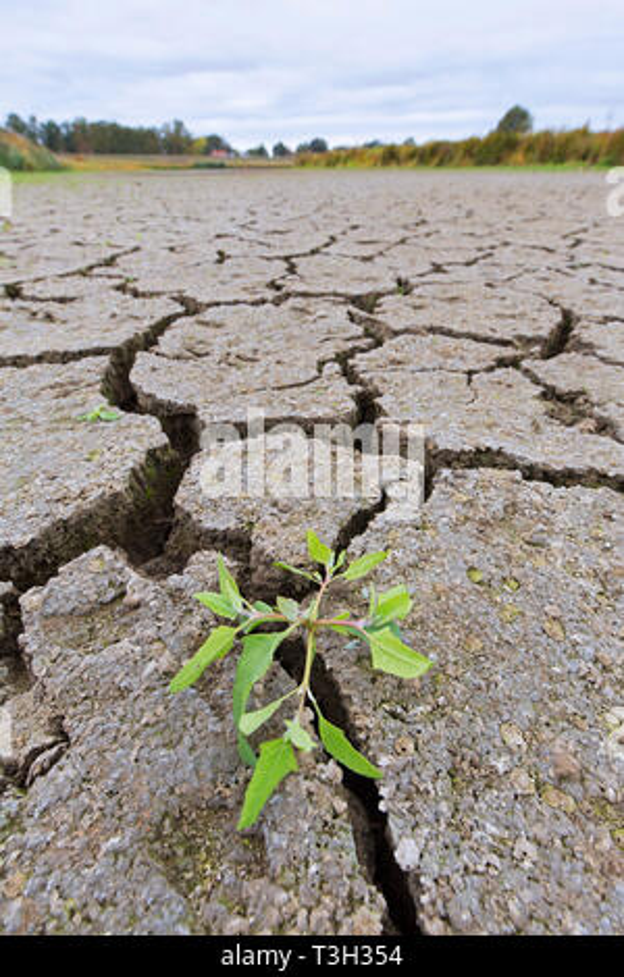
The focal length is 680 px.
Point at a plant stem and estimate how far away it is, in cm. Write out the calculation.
Position in the image: (306, 670)
Edge pixels: (300, 724), (313, 626)
Size in the image = √((313 - 300)² + (724 - 626)²) = 99 px
Actual size ≈ 5.7 cm
Distance = focal length · actual size / size in the image = 680 · 5.7 / 99 = 39.2 cm
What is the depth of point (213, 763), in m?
0.383
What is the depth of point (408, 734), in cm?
39.4
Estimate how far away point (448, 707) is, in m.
0.411
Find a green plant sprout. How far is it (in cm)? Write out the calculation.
Position in the image: (302, 695)
Edge pixels: (238, 826), (367, 553)
Size in the image = √((367 - 238)² + (826 - 553)²) = 302 px
Actual size ≈ 16.9 cm
Distance = focal length · actual size / size in the image = 680 · 16.9 / 302 = 38.1 cm
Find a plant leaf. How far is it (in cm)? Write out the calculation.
Position in the image: (252, 668)
Edge pixels: (236, 726), (267, 635)
Size in the image = √((267 - 236)² + (726 - 635)²) = 96 px
Actual size ≈ 5.4 cm
Distance = focal length · actual size / size in the image = 680 · 5.4 / 96 = 38.3 cm
